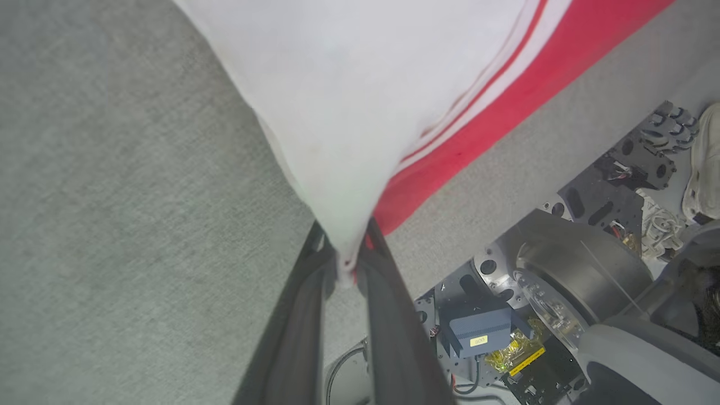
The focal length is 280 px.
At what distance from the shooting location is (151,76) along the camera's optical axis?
100 millimetres

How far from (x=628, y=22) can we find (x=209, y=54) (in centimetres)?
20.0

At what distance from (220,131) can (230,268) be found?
6.5cm

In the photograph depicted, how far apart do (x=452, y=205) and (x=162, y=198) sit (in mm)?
140

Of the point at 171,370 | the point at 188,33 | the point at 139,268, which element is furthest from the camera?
the point at 171,370

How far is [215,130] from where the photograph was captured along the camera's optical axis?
110mm

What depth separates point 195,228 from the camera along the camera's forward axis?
121 millimetres

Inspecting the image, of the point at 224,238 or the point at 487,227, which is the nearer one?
the point at 224,238

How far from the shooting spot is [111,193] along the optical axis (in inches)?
4.31

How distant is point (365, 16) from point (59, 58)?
114 mm

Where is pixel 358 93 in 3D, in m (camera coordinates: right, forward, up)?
(0.000, 0.111, 0.041)

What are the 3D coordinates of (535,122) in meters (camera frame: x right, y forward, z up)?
(0.092, 0.141, 0.037)

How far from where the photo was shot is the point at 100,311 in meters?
0.124

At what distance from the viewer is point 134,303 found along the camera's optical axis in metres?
0.127

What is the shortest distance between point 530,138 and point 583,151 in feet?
0.141

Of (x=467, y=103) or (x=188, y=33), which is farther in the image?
(x=467, y=103)

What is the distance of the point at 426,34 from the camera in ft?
0.362

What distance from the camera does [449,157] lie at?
13.3cm

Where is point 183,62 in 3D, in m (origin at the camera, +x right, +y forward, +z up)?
(-0.066, 0.101, 0.050)

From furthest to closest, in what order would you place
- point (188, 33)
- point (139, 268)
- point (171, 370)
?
1. point (171, 370)
2. point (139, 268)
3. point (188, 33)

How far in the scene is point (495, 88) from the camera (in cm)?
12.3

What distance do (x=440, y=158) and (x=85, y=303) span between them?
181 mm

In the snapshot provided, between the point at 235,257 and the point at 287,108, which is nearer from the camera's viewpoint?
the point at 287,108
